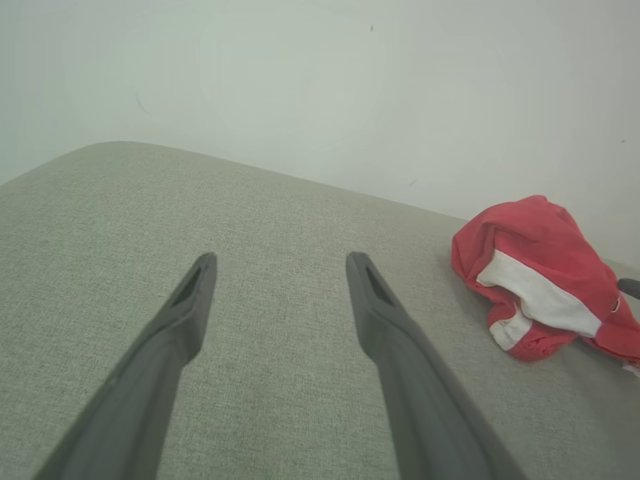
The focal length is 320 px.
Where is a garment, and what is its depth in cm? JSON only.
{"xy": [527, 262], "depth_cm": 26.8}
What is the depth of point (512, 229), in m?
0.28
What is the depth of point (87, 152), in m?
0.46
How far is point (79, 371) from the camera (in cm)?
19.7
